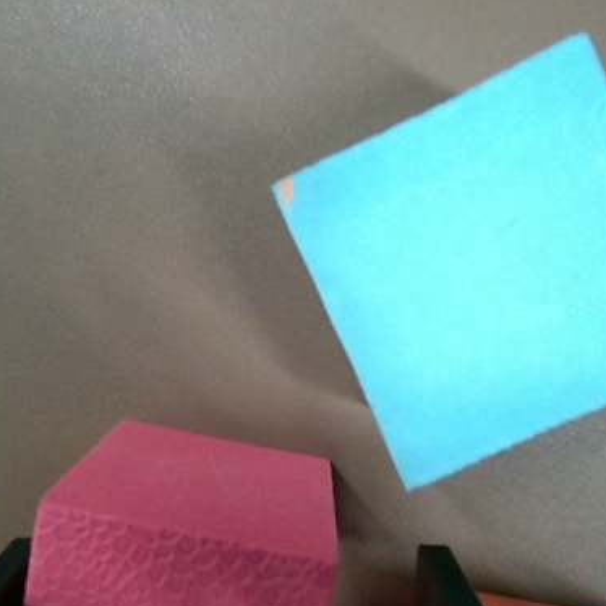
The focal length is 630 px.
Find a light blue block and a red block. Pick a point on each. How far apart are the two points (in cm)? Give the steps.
Light blue block: at (485, 245), depth ≈ 10.9 cm
Red block: at (187, 556), depth ≈ 12.1 cm
Offset in the image plane ≈ 7.9 cm
Depth offset = 12.1 − 10.9 = 1.2 cm
Straight-line distance = √(offset in the image plane² + depth offset²) = √(7.9² + 1.2²) = 8.0 cm
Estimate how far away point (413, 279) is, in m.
0.111
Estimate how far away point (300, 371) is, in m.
0.173
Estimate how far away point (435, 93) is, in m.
0.162
